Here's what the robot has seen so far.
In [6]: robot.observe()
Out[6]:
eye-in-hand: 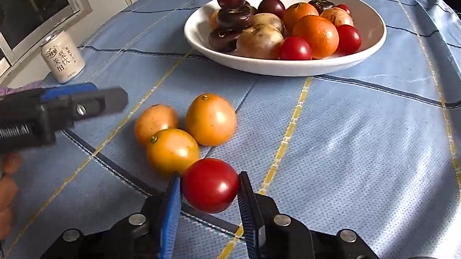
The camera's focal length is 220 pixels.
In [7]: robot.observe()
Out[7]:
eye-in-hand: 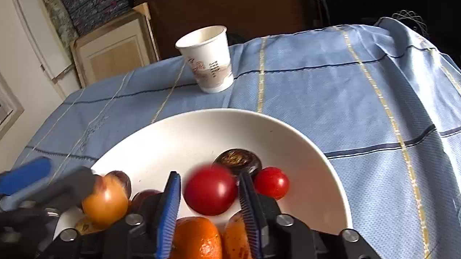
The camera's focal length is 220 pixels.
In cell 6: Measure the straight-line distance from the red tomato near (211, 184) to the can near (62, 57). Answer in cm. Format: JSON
{"result_cm": 36.2}
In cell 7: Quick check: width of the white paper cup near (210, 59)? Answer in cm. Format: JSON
{"result_cm": 6.1}
